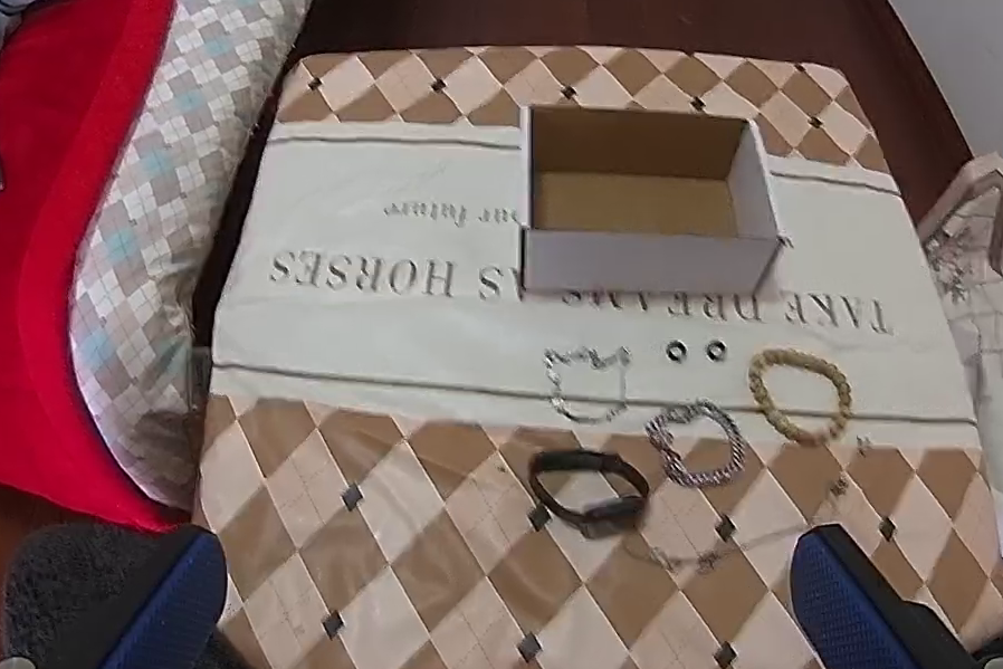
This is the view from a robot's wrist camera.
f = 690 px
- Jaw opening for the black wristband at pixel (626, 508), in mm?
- 51 millimetres.
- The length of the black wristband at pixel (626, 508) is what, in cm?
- 7.6 centimetres.
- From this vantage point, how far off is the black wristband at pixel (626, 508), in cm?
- 41.6 centimetres.
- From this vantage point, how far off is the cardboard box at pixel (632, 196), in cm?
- 54.1 centimetres.
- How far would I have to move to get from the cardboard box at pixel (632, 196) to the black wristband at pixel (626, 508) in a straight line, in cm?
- 25.5 centimetres.
